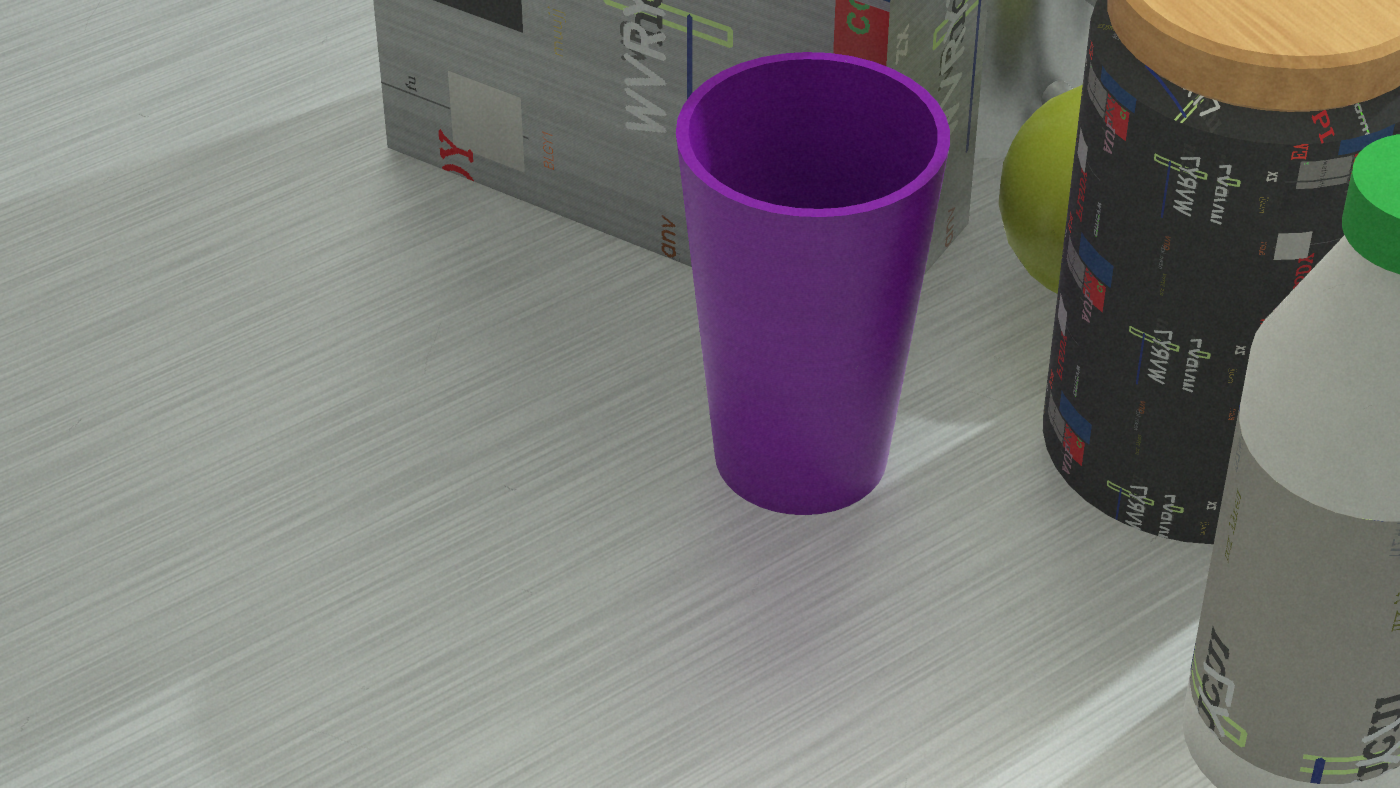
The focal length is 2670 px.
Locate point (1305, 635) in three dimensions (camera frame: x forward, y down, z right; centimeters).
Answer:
(57.6, 5.2, 13.1)

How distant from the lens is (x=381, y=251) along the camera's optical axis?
2.523 feet

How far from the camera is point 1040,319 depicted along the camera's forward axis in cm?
74.7

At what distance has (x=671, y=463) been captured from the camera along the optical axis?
2.309 ft

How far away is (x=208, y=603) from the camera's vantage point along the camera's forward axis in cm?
66.6

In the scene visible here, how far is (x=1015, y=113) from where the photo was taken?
79.2 cm

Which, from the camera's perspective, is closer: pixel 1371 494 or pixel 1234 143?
pixel 1371 494

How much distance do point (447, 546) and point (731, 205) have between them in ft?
0.416

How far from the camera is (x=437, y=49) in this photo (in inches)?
30.16

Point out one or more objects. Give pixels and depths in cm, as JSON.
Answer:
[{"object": "cup", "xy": [805, 273], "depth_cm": 62.5}]

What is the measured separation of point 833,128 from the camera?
0.668m

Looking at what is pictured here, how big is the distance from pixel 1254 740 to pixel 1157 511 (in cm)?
8.3

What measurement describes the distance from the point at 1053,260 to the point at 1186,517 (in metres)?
0.091

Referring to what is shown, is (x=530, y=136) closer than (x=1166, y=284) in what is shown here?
No

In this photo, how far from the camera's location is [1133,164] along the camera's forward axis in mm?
612

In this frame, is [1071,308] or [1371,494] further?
[1071,308]

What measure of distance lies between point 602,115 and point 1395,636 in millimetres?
279

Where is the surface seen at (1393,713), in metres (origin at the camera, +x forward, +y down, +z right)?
(0.592, 0.071, 0.154)
